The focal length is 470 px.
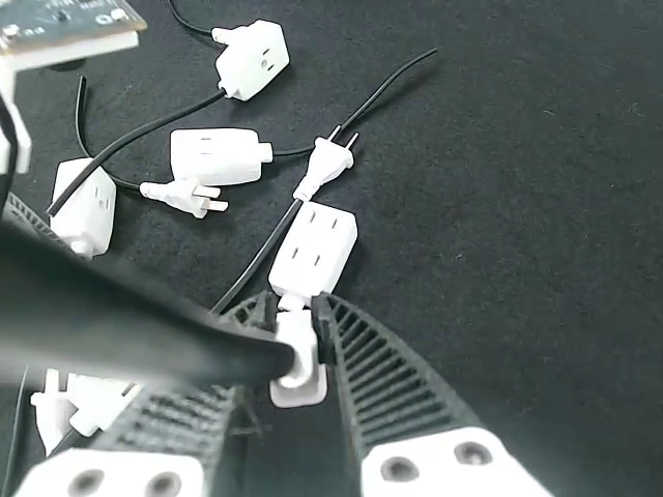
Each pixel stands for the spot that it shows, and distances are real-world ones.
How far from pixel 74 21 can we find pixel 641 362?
24.6 centimetres

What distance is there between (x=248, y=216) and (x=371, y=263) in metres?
0.075

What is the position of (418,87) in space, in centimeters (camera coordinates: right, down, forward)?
(5.9, -9.9, 30.2)

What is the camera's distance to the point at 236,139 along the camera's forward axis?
10.61 inches

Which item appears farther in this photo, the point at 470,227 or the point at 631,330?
the point at 470,227

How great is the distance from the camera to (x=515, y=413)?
0.657ft

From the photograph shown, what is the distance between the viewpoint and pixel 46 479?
2.84 inches

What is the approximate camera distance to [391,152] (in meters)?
0.278

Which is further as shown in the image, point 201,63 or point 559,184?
point 201,63

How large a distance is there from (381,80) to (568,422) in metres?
0.223

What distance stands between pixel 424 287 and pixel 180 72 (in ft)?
0.753

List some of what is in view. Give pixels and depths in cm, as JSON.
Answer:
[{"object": "socket", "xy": [84, 207], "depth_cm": 24.7}, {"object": "plug", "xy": [188, 193], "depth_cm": 25.5}]

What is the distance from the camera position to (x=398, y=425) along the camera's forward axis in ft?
0.287

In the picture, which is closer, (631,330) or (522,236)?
(631,330)

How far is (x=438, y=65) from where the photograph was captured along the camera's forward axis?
31.0cm

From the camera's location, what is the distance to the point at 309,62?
325 millimetres

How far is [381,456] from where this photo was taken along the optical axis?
0.257 ft

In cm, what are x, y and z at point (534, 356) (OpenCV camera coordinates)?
(9.3, 5.1, 21.1)
